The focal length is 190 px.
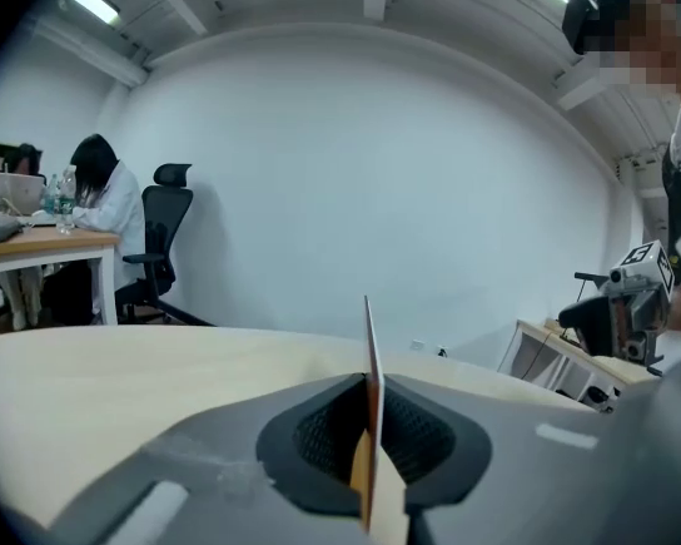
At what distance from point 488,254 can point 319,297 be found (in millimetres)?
1140

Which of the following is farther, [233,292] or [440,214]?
[233,292]

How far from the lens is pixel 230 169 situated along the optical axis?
1126mm

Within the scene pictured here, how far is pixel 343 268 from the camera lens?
113.7cm

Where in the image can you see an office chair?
[163, 239]

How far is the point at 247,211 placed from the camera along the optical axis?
45.32 inches

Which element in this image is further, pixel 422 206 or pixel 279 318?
pixel 279 318

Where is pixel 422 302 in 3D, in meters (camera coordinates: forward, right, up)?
(1.112, 0.514, -0.189)

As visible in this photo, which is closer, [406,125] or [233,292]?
[406,125]

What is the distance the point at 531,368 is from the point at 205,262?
249.1 cm

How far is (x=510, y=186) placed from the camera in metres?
0.94

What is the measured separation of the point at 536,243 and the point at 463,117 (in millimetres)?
1046

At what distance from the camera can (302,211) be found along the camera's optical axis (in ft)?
3.67

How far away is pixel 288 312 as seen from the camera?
1210 mm

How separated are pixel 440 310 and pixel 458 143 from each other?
111.0cm

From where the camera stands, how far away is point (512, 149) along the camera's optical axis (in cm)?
89.9

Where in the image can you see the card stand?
[369, 377]

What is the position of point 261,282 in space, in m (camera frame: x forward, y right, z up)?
(1.202, -0.517, -0.062)

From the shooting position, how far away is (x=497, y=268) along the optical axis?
3.362 ft
